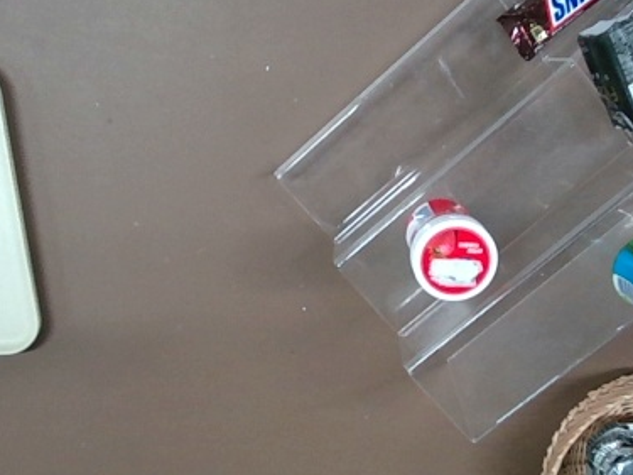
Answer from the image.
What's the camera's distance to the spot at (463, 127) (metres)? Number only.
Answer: 0.548
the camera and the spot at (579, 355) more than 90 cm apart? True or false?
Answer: False
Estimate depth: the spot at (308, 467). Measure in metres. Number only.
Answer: 0.631
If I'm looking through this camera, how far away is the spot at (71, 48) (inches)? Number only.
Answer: 21.7
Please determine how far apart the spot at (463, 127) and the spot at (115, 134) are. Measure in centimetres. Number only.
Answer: 28.4
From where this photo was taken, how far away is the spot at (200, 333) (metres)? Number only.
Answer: 0.606
